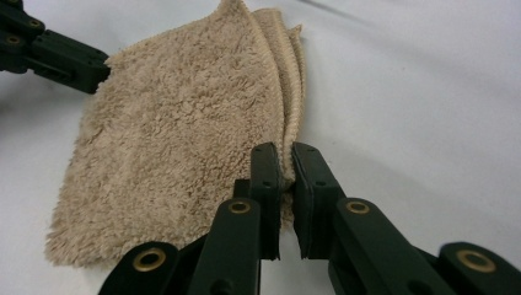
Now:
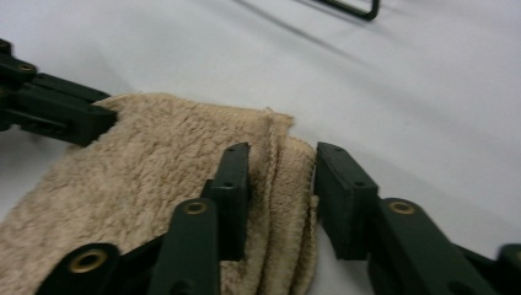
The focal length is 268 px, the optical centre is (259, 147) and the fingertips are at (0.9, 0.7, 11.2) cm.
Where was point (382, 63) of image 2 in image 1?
[382, 20]
